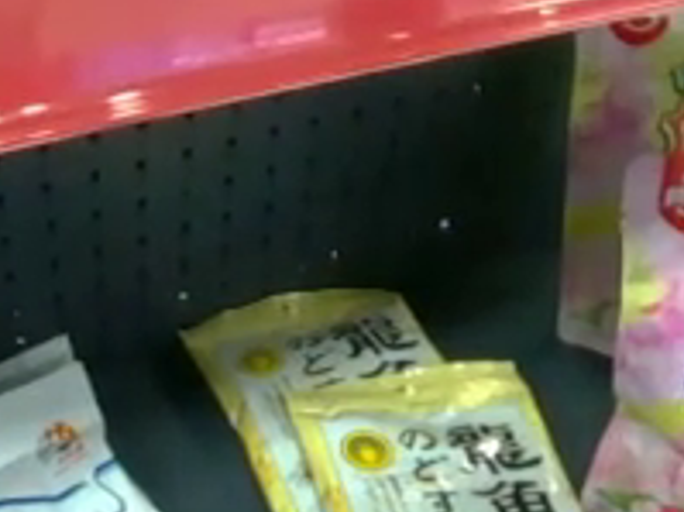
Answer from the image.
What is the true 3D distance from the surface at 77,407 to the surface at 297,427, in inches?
4.5

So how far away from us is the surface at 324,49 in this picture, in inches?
6.6

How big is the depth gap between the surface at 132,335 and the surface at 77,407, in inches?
3.6

